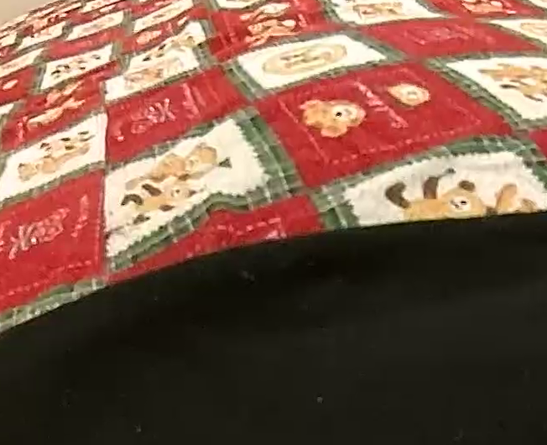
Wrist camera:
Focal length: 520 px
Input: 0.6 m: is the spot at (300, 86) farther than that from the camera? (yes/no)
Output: No
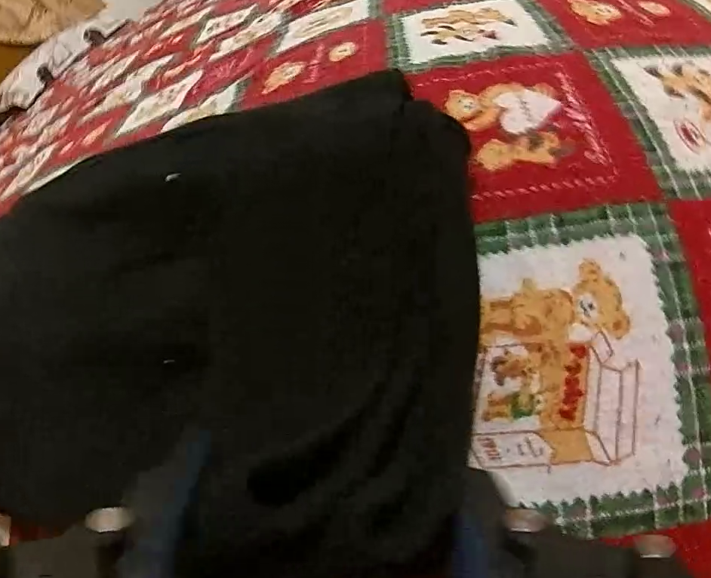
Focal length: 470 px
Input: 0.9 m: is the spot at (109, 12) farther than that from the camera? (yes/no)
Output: Yes
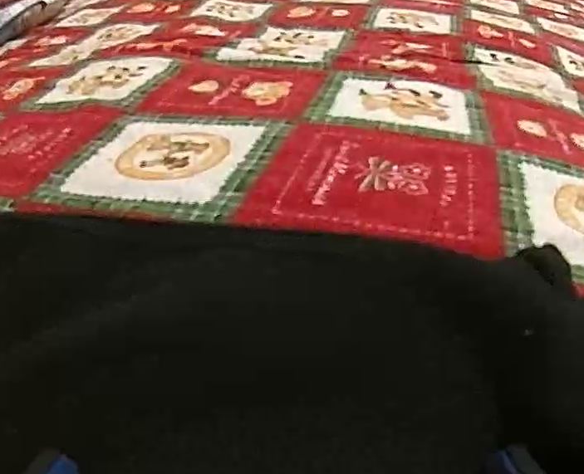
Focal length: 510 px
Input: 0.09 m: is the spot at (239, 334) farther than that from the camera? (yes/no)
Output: Yes
